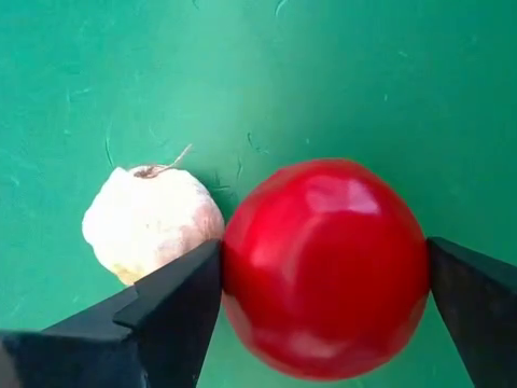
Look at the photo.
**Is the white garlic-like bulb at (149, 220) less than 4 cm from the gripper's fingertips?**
No

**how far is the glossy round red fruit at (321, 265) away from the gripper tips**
Approximately 0.9 in

